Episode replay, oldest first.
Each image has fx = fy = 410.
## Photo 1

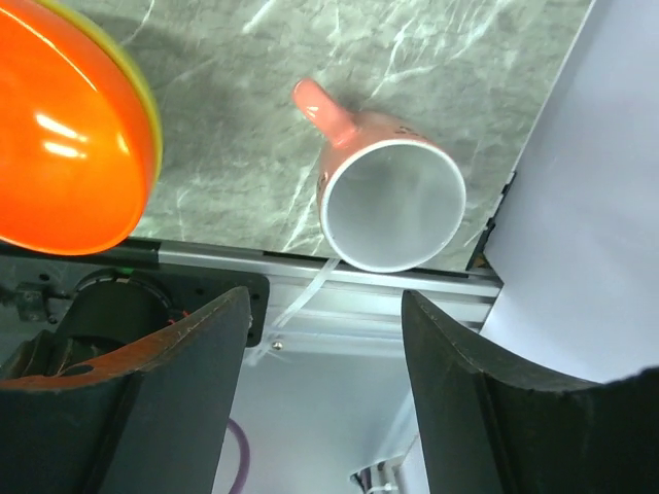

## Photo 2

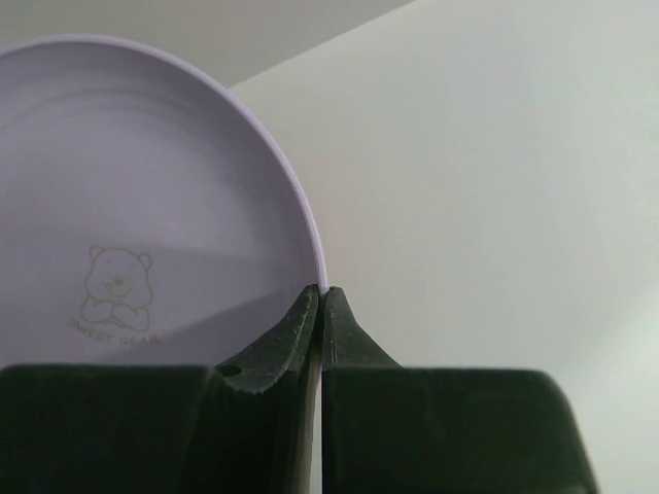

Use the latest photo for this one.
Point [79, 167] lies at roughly 7.0 in from the camera.
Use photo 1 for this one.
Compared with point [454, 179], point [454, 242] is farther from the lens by 5.1 in.
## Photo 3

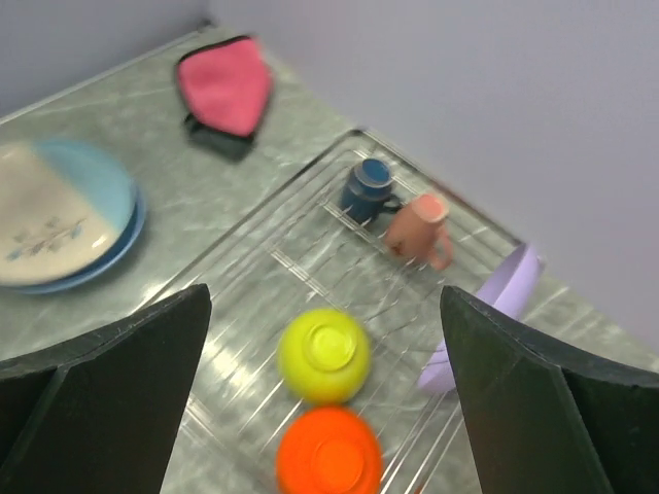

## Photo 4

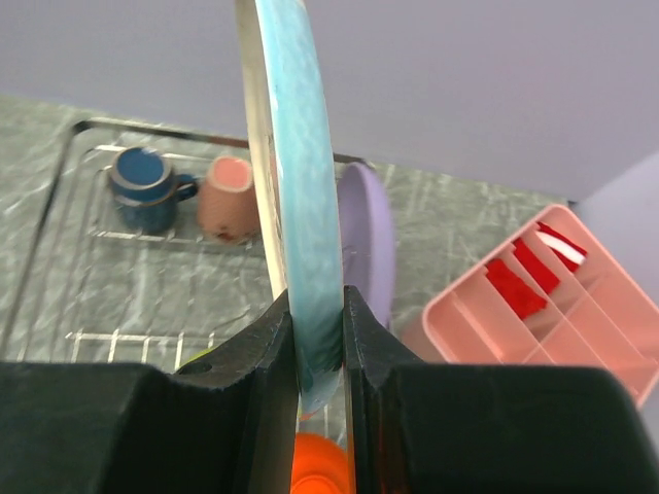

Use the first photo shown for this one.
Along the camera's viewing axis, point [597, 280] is 9.8 in out.
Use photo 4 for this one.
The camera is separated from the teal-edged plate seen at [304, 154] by 4.0 in.
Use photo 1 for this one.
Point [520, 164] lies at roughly 12.0 in from the camera.
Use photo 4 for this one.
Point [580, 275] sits 22.3 in from the camera.
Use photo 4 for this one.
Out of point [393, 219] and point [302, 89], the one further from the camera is point [393, 219].
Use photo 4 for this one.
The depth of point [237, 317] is 17.9 in.
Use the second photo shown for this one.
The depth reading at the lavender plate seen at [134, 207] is 7.1 in.
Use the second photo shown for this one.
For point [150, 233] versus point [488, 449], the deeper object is point [150, 233].
